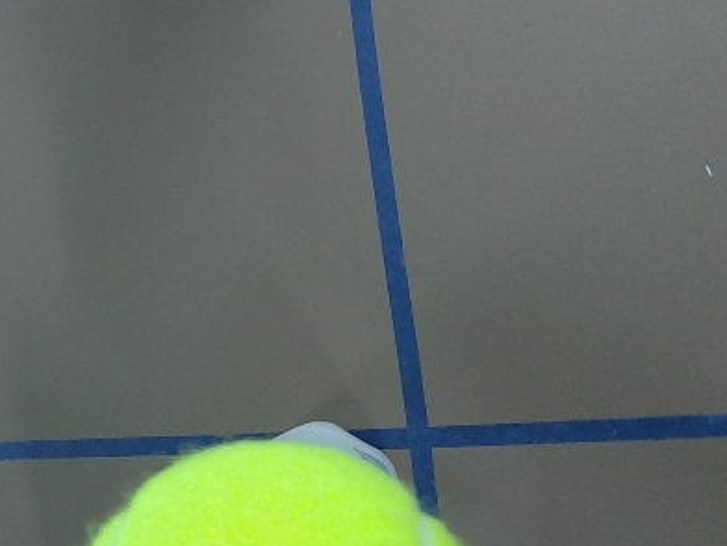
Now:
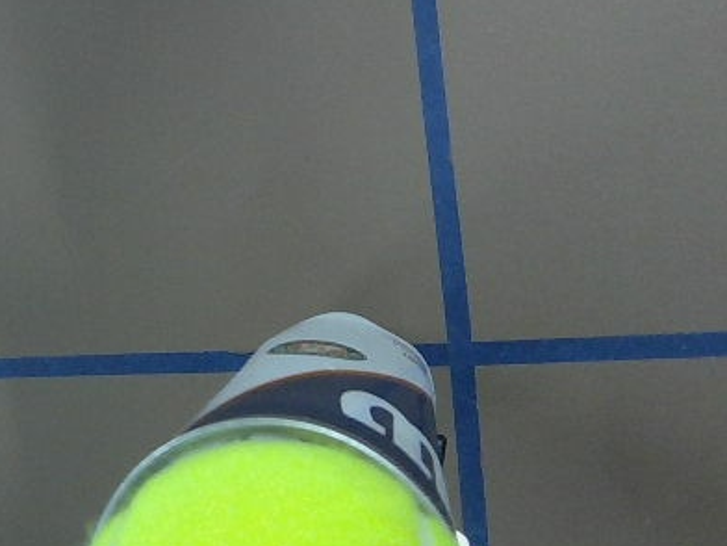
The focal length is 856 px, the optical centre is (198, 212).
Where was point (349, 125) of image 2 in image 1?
[317, 234]
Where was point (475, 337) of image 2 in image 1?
[431, 422]
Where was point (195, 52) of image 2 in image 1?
[180, 169]
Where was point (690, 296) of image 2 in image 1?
[618, 386]
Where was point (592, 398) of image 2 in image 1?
[536, 477]
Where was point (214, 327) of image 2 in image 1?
[202, 414]
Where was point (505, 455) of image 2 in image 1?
[461, 528]
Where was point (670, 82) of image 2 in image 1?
[593, 198]
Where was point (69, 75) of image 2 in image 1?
[70, 188]
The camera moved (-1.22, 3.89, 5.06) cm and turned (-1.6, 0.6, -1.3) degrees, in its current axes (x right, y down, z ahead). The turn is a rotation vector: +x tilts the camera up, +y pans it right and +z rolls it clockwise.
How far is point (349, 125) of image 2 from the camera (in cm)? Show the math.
Same point in image 1: (317, 234)
Lens distortion: small
Without the rotation = (317, 234) rotated by (1.6, -0.6, 1.3) degrees = (308, 213)
Parallax in y = 213 - 125 = 88 px
Pixels from centre = 213 - 212 = 1 px
Depth = (focal length · move down - pixels from centre · move ahead) / parallax = (856 · 3.89 - 1 · 5.06) / 88 = (3329.84 - 5.06) / 88 = 3324.78 / 88 = 37.8 cm
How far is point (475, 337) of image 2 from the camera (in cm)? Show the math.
Same point in image 1: (431, 422)
Lens distortion: small
Without the rotation = (431, 422) rotated by (1.6, -0.6, 1.3) degrees = (415, 401)
Parallax in y = 401 - 337 = 64 px
Pixels from centre = 401 - 212 = 189 px
Depth = (focal length · move down - pixels from centre · move ahead) / parallax = (856 · 3.89 - 189 · 5.06) / 64 = (3329.84 - 956.34) / 64 = 2373.5 / 64 = 37.1 cm
